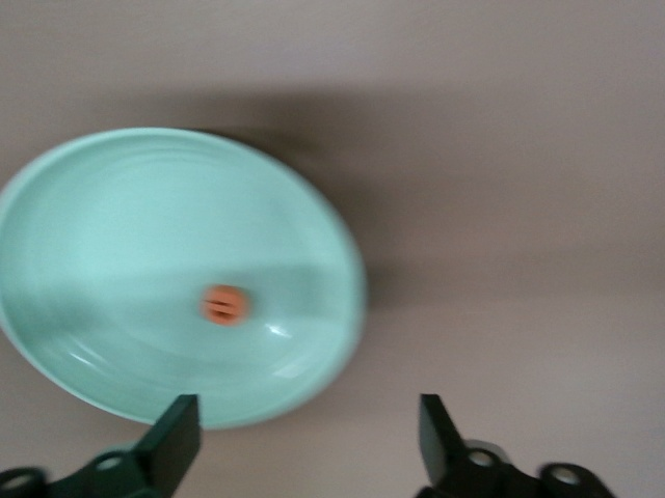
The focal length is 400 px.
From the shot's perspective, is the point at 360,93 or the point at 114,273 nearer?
the point at 360,93

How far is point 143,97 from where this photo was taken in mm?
198

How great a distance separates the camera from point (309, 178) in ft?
0.735

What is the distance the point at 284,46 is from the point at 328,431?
0.276m

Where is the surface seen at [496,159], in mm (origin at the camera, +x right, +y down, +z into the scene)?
(91, -54, 228)

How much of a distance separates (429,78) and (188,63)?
0.120 meters

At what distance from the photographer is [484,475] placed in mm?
99

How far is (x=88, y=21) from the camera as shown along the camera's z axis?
0.181 meters

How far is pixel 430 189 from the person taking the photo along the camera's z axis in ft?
0.766

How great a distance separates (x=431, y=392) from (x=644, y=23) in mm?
262

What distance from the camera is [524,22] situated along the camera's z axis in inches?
7.76

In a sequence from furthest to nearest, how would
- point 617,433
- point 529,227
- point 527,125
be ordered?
point 617,433 > point 529,227 > point 527,125

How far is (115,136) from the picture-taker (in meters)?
0.181

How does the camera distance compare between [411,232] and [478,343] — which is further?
[478,343]

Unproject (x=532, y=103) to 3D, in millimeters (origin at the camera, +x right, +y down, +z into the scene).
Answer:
(106, -81, 216)

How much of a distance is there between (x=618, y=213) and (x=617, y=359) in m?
0.132

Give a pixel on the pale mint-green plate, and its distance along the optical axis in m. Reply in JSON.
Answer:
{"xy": [125, 218], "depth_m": 0.220}

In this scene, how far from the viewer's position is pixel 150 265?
0.235 metres
